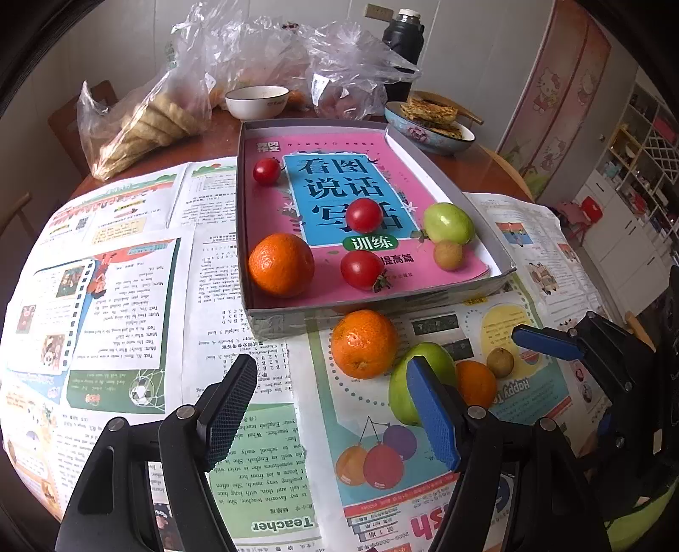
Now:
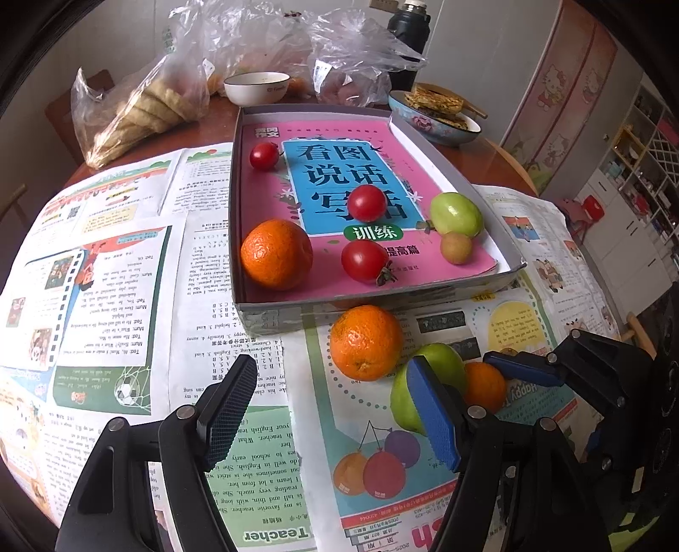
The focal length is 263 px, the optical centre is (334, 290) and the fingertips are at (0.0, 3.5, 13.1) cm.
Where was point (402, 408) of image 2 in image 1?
[400, 405]
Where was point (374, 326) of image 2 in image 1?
[370, 328]
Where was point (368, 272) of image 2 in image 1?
[365, 280]
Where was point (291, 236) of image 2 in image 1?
[295, 249]
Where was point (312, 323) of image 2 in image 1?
[314, 327]
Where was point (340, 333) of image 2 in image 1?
[340, 335]
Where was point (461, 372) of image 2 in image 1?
[453, 371]
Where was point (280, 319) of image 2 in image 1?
[285, 324]
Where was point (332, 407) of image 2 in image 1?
[333, 404]
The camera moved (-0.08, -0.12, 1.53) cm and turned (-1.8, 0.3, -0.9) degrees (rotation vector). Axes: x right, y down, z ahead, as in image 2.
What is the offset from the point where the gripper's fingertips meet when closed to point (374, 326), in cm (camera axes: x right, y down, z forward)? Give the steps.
In image 1: (370, 328)
Lens distortion: small
Corrected for the turn = (370, 328) rotated by (1.8, -0.3, 0.9) degrees = (368, 320)
Shift in x = 368 - 374 = -6 px, too small to triangulate
Depth by eye ≈ 13.0 cm
Right of the camera = (x - centre x) * depth / focal length = (374 - 334) * 13.0 / 263 = 2.0 cm
Down from the camera = (y - centre y) * depth / focal length = (326 - 290) * 13.0 / 263 = 1.8 cm
From the fingertips = (right, down, depth) - fingertips = (2.0, 1.8, 13.0) - (0.0, 3.5, 13.1) = (2.0, -1.7, -0.1) cm
Would closing now pinch that exact spot? maybe
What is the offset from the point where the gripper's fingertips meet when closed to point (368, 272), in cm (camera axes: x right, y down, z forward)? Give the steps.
In image 1: (365, 280)
Lens distortion: small
Corrected for the turn = (365, 280) rotated by (1.8, -0.3, 0.9) degrees = (364, 272)
Shift in x = 364 - 368 = -4 px, too small to triangulate
Depth by eye ≈ 15.9 cm
Right of the camera = (x - centre x) * depth / focal length = (368 - 334) * 15.9 / 263 = 2.1 cm
Down from the camera = (y - centre y) * depth / focal length = (272 - 290) * 15.9 / 263 = -1.1 cm
From the fingertips = (right, down, depth) - fingertips = (2.1, -1.1, 15.9) - (0.0, 3.5, 13.1) = (2.1, -4.6, 2.8) cm
Would closing now pinch that exact spot? no
